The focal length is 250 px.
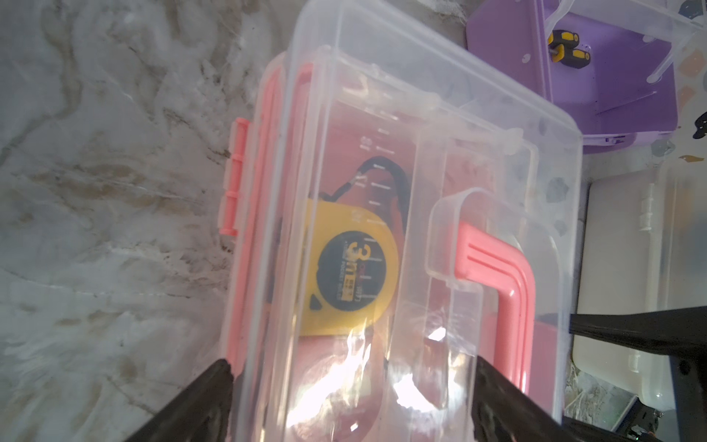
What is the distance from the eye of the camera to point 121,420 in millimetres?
147

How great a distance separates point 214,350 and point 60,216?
112 mm

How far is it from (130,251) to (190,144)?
71mm

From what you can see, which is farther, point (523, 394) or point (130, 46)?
point (130, 46)

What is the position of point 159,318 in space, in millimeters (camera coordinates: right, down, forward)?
(-119, 52, 155)

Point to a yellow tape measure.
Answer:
[352, 274]

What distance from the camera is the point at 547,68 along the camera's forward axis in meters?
0.193

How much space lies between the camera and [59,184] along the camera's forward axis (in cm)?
13.6

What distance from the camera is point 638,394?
10.32 inches

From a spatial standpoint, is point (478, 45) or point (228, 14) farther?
point (478, 45)

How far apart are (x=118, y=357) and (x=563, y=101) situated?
50.8 cm

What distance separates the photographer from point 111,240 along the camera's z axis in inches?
5.73

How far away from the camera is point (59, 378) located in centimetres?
13.6

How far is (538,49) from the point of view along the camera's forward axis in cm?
19.4

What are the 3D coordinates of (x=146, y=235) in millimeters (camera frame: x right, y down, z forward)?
(-125, 4, 152)

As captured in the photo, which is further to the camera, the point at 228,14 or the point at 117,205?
the point at 228,14

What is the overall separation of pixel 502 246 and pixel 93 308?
214mm

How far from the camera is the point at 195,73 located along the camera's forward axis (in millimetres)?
162
